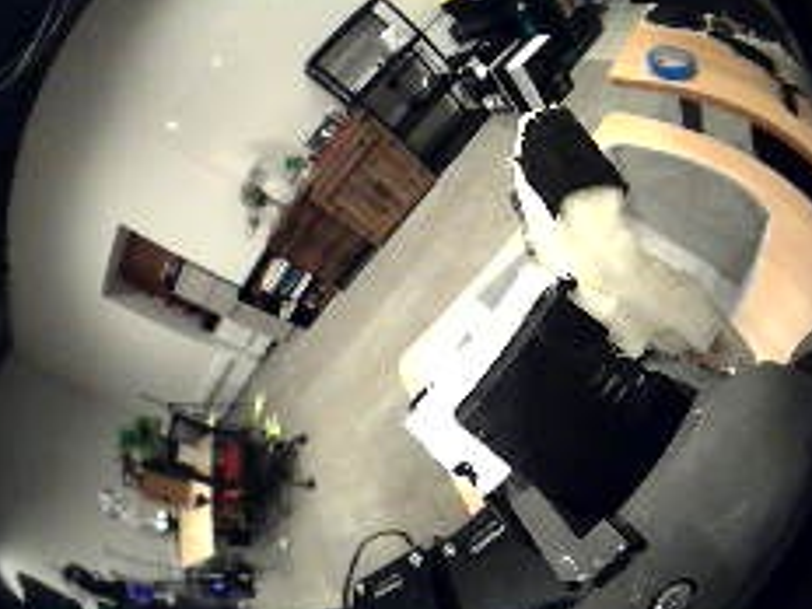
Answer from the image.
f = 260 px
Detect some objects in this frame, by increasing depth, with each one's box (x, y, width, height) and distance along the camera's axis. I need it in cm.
black office chair: [245, 438, 70, 94], 188.5 cm
wooden cabinet: [242, 116, 192, 210], 206.8 cm

